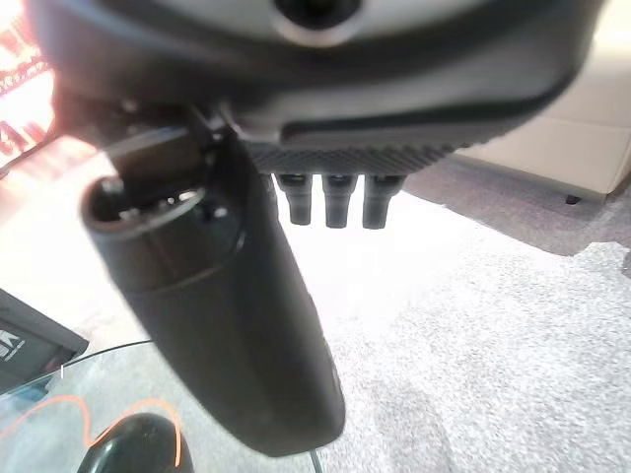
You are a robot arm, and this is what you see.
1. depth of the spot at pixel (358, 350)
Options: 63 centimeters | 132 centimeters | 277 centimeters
63 centimeters
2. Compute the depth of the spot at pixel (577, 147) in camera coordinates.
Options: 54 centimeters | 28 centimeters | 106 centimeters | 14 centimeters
54 centimeters
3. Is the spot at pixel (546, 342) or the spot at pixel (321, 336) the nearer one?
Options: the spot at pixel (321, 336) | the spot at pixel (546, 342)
the spot at pixel (321, 336)
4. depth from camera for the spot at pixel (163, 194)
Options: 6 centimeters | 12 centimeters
6 centimeters
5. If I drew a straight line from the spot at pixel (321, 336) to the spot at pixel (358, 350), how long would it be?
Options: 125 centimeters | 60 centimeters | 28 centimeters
60 centimeters
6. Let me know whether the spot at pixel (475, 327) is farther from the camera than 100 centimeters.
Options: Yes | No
No
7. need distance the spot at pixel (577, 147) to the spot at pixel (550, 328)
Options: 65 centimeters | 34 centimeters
34 centimeters
